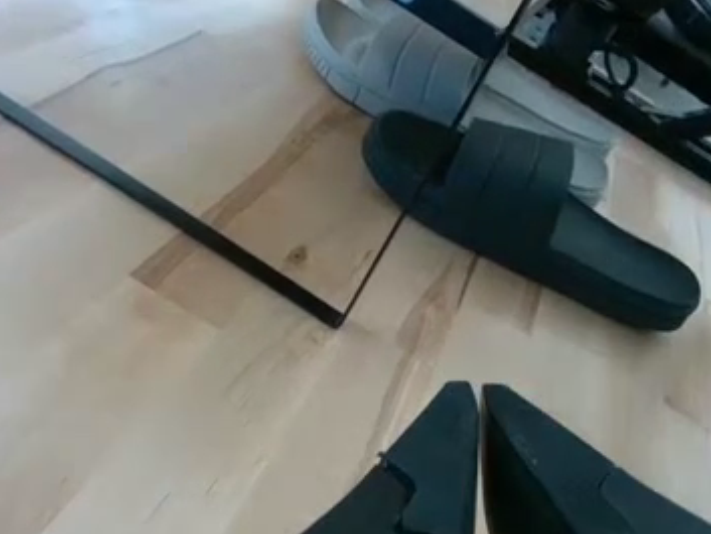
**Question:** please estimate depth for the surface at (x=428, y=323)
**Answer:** 14 inches

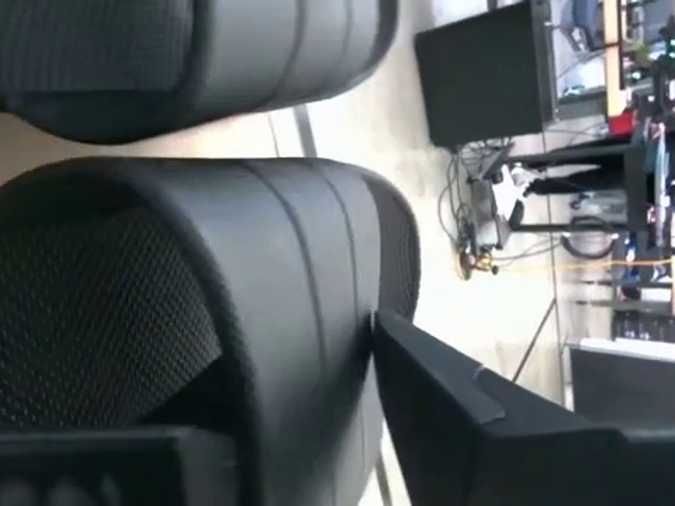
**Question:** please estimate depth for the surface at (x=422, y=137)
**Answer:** 101 inches

